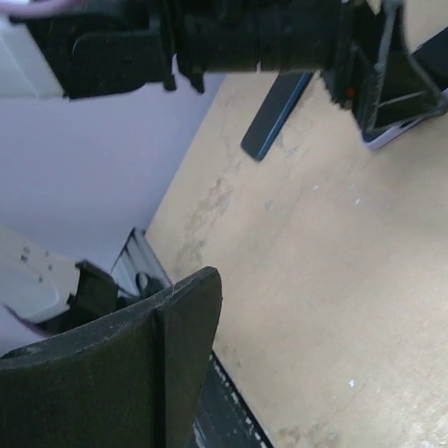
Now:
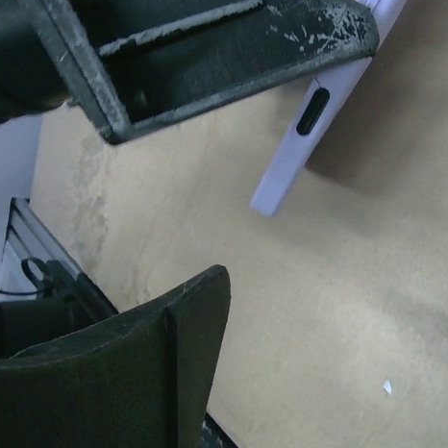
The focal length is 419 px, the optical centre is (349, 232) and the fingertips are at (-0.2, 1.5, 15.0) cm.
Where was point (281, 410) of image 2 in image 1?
[288, 393]
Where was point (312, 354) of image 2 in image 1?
[315, 361]
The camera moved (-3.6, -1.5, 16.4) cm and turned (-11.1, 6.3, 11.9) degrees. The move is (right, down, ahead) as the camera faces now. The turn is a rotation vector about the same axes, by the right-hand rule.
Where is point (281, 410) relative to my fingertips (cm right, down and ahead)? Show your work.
In image 1: (288, 393)
Lens distortion: small
With the camera's turn undone = (288, 393) rotated by (11.1, -6.3, -11.9) degrees = (270, 321)
Parallax in y = 321 - 410 = -89 px
Pixels from centre = 321 - 232 = 89 px
Depth = (focal length · move down - pixels from centre · move ahead) / parallax = (419 · (-1.5) - 89 · 16.4) / (-89) = (-628.5 - 1459.6) / (-89) = -2088.1 / (-89) = 23.5 cm
Right of the camera = (x - centre x) · depth / focal length = (281 - 349) · 23.5 / 419 = -3.8 cm
Down from the camera = (y - centre y) · depth / focal length = (410 - 232) · 23.5 / 419 = 10.0 cm
Offset = (right, down, depth) - fingertips = (-3.8, 10.0, 23.5) - (-0.2, 1.5, 15.0) = (-3.6, 8.5, 8.5) cm
Is that point where the fingertips would close? no
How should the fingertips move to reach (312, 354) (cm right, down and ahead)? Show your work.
In image 1: (315, 361)
Lens distortion: small
With the camera's turn undone = (315, 361) rotated by (11.1, -6.3, -11.9) degrees = (289, 286)
Parallax in y = 286 - 354 = -68 px
Pixels from centre = 286 - 232 = 54 px
Depth = (focal length · move down - pixels from centre · move ahead) / parallax = (419 · (-1.5) - 54 · 16.4) / (-68) = (-628.5 - 885.6) / (-68) = -1514.1 / (-68) = 22.3 cm
Right of the camera = (x - centre x) · depth / focal length = (312 - 349) · 22.3 / 419 = -2.0 cm
Down from the camera = (y - centre y) · depth / focal length = (354 - 232) · 22.3 / 419 = 6.5 cm
Offset = (right, down, depth) - fingertips = (-2.0, 6.5, 22.3) - (-0.2, 1.5, 15.0) = (-1.8, 5.0, 7.3) cm
Is that point where the fingertips would close? no
